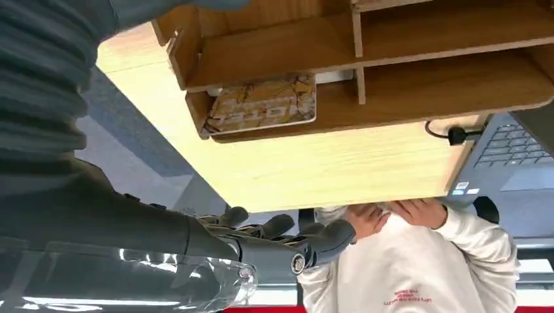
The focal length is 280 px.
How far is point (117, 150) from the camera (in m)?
1.888
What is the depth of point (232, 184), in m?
0.544
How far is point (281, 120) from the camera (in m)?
0.127
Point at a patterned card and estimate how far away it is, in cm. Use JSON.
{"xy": [274, 104], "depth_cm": 13.9}
